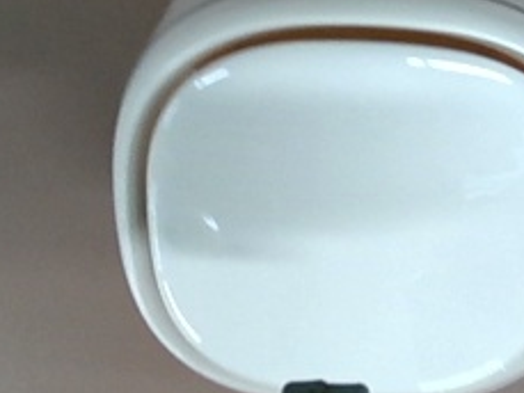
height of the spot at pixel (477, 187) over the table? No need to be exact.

Roughly 14 cm.

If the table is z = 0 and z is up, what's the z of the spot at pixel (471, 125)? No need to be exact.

Roughly 14 cm.

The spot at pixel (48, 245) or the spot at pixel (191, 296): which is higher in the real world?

The spot at pixel (191, 296).

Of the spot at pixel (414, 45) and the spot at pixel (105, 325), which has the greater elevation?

The spot at pixel (414, 45).

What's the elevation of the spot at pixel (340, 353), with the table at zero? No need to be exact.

Roughly 14 cm.

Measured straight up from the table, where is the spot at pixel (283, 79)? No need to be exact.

Roughly 14 cm.

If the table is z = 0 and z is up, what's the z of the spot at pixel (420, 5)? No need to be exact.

Roughly 13 cm.

